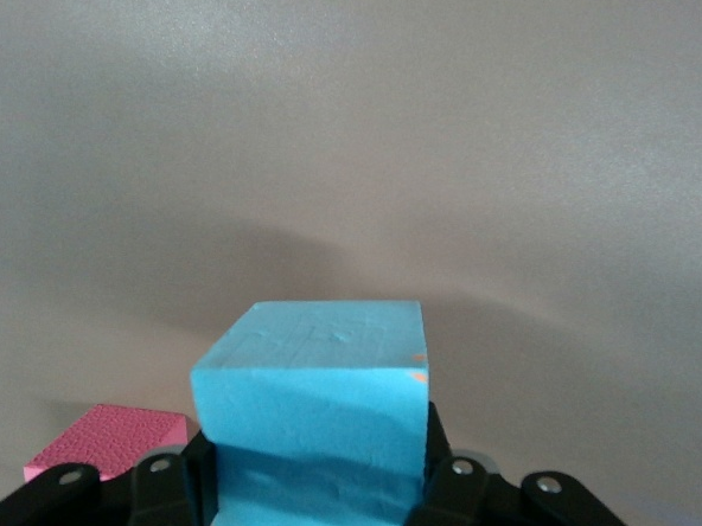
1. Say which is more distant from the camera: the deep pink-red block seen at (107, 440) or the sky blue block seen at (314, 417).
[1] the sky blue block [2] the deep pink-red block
2
